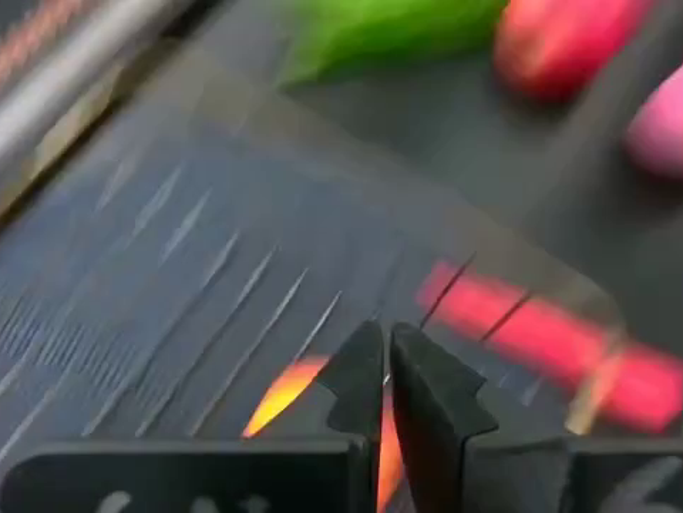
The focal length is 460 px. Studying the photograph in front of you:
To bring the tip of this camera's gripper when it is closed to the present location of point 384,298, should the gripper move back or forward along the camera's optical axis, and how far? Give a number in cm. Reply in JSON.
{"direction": "forward", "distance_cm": 17.1}

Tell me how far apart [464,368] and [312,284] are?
0.685 ft

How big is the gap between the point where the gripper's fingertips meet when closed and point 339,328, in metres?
0.169

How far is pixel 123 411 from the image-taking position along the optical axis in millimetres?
273

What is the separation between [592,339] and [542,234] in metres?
0.069

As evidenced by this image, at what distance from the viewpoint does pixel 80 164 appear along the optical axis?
319mm

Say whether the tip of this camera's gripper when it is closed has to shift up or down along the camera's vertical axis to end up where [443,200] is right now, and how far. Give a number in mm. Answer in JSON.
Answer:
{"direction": "up", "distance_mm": 56}

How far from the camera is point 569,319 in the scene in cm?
27.0

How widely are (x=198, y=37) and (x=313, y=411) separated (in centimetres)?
34.8

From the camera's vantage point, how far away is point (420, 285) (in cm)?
28.1

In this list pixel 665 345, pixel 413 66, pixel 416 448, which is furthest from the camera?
pixel 413 66

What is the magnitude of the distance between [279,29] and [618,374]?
32.0 cm

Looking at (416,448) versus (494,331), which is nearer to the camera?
(416,448)

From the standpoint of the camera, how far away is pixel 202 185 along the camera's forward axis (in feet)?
1.009

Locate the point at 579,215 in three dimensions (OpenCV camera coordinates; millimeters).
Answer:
(149, -25, 286)

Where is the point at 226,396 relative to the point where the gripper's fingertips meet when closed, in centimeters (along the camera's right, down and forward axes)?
(-7.8, 6.3, 16.1)

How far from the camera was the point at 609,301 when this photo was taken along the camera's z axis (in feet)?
0.890

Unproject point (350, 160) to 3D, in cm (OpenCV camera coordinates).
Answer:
(0.6, -6.4, 30.6)

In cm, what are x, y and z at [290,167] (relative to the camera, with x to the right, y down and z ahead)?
(-3.4, -5.9, 30.7)

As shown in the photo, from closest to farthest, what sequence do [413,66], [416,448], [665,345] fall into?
[416,448] < [665,345] < [413,66]

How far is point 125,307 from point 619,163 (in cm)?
32.7

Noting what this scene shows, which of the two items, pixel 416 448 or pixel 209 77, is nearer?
pixel 416 448

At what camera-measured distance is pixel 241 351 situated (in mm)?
277

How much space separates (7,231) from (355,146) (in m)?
0.241

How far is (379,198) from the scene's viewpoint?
0.298 metres

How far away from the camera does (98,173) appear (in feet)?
1.035
